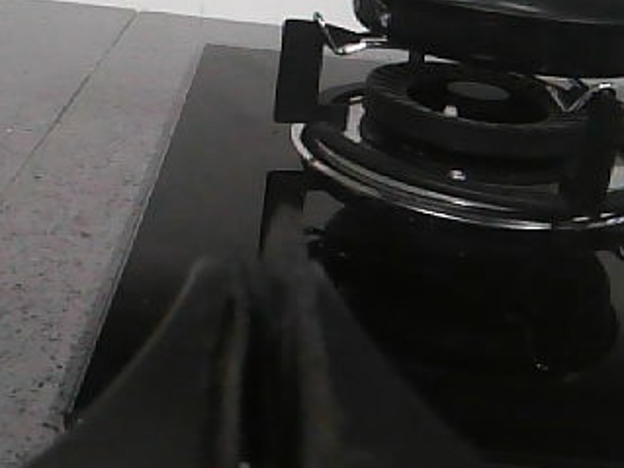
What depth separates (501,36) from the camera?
0.382 m

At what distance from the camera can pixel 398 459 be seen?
0.259 feet

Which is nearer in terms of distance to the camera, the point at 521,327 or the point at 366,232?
the point at 521,327

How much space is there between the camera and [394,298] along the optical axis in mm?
347

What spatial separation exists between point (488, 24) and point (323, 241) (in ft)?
0.357

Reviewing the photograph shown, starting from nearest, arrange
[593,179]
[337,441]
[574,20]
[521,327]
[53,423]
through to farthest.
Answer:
[337,441], [53,423], [521,327], [574,20], [593,179]

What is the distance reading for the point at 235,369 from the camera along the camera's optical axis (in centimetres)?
10.1

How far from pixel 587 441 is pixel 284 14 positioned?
51.5 centimetres

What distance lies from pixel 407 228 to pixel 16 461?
0.651ft

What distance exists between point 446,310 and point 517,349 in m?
0.029

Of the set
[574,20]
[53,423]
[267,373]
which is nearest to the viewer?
[267,373]

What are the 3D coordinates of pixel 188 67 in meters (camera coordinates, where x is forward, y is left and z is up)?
(0.598, 0.078, 0.105)

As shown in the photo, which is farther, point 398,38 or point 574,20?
point 398,38

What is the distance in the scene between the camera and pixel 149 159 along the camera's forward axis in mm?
451

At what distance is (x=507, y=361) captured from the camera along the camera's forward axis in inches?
12.59

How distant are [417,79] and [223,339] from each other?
37.3 centimetres

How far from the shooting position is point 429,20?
1.289ft

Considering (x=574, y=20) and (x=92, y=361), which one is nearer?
(x=92, y=361)

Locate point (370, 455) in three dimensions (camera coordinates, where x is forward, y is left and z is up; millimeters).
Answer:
(79, -5, -17)

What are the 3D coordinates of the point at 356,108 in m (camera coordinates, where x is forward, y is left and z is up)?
(0.480, -0.023, 0.063)

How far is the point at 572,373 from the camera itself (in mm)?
318

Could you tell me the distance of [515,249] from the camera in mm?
398

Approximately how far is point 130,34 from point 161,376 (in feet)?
1.958
